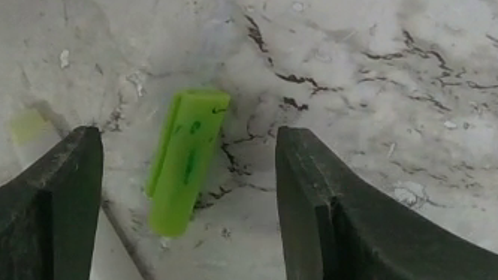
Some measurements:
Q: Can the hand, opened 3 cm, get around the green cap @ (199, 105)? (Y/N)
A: Y
